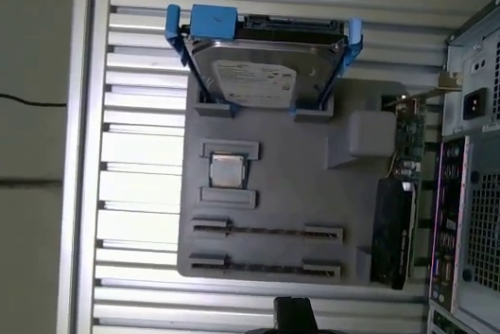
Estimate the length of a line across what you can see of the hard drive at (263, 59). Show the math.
Actual size ≈ 11.2 cm
Edges: (177, 51), (345, 67)
Size in the image = √((345 - 177)² + (67 - 51)²) = 169 px
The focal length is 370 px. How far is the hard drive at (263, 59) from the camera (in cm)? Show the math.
Depth = focal length × actual size / size in the image = 370 × 11.2 / 169 = 24.5 cm
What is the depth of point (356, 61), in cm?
37.9
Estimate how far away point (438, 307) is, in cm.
35.2
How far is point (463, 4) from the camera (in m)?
0.378
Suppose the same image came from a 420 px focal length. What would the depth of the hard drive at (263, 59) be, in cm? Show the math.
Depth = focal length × actual size / size in the image = 420 × 11.2 / 169 = 27.8 cm
